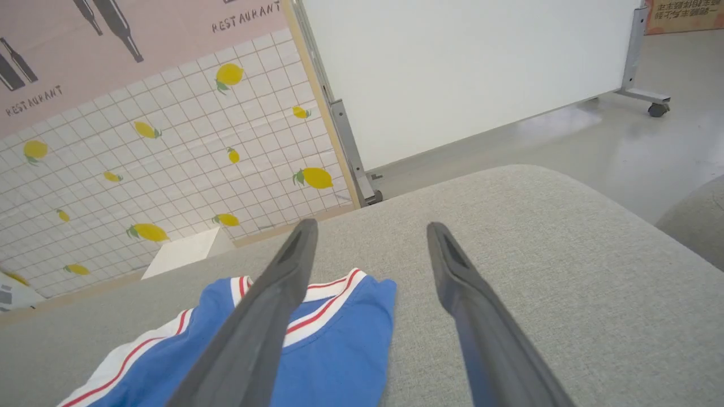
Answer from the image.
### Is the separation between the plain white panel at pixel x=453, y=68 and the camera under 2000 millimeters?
yes

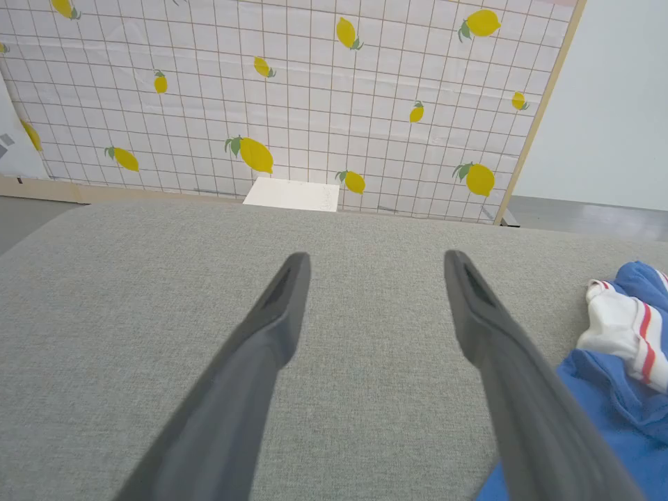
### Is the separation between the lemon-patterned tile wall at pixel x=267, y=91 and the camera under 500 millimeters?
no

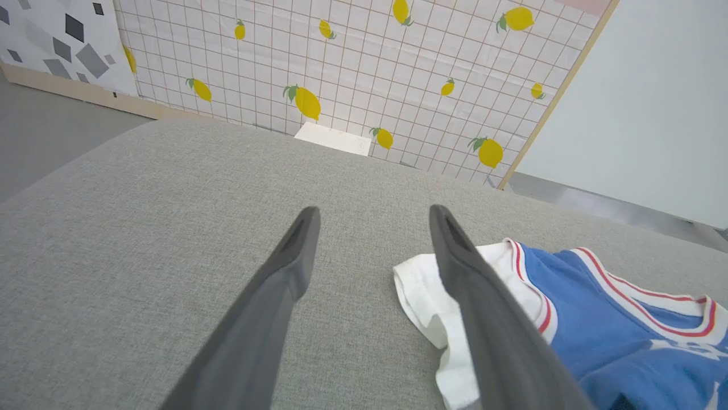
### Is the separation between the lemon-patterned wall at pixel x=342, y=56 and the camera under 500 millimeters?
no

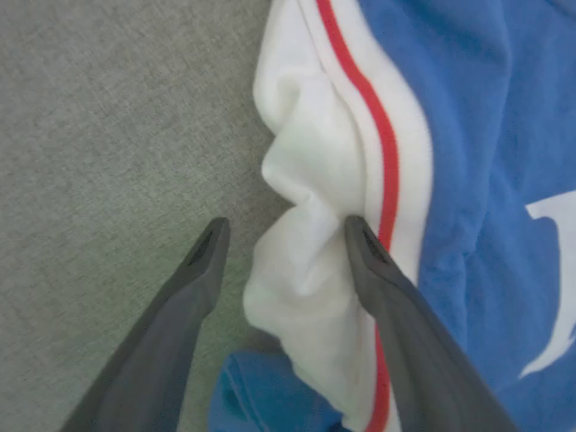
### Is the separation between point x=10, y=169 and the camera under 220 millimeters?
yes

